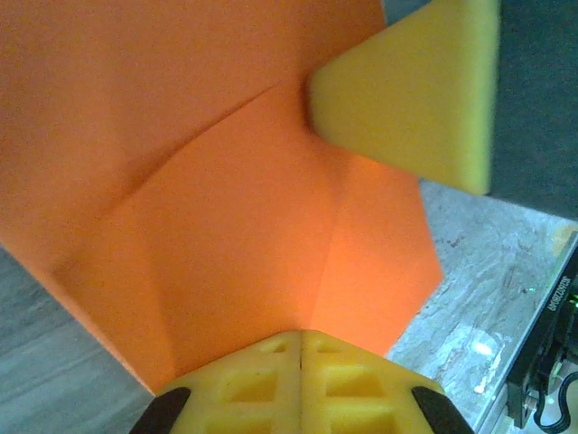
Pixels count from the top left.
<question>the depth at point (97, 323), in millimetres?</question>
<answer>61 mm</answer>
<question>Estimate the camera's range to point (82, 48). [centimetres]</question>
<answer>5.2 cm</answer>
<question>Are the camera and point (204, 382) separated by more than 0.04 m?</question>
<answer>Yes</answer>
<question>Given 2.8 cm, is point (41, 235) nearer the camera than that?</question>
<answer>No</answer>
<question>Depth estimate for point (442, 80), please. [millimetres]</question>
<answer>58 mm</answer>
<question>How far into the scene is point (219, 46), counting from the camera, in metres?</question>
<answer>0.066 m</answer>
